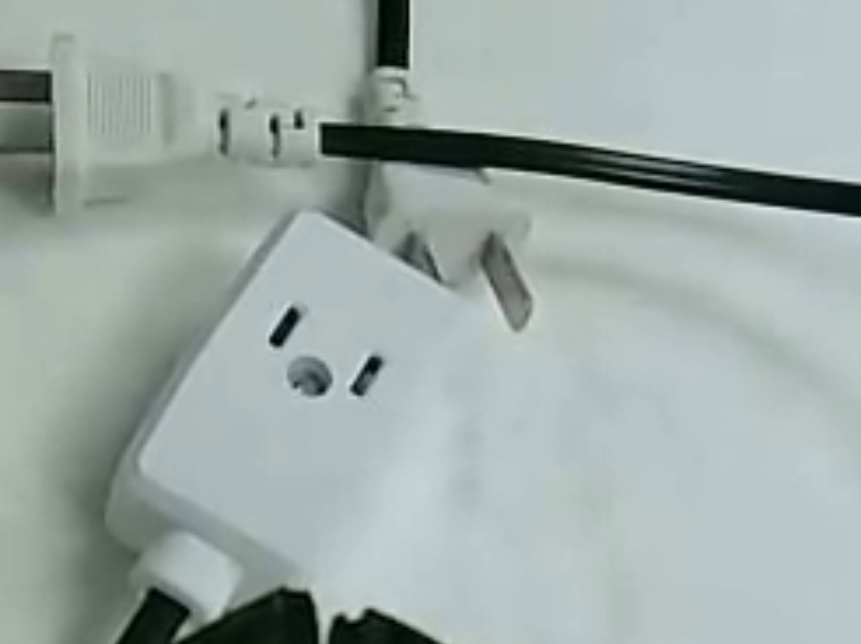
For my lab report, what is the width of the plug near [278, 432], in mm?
31 mm
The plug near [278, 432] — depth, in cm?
21 cm
